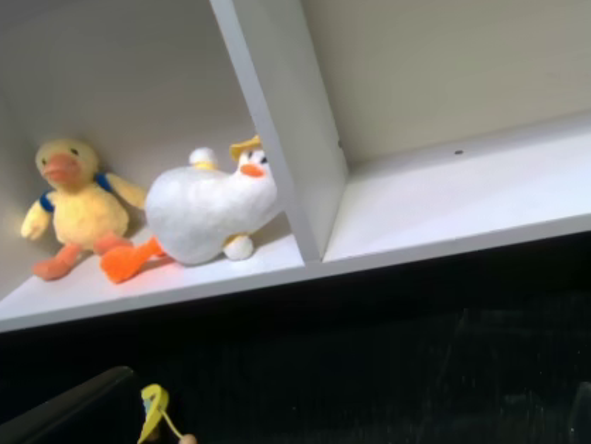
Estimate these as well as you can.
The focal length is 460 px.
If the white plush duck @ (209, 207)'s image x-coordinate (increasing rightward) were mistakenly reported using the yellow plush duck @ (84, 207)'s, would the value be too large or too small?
Too small.
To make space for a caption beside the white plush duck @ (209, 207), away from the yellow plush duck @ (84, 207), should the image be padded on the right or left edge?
Right.
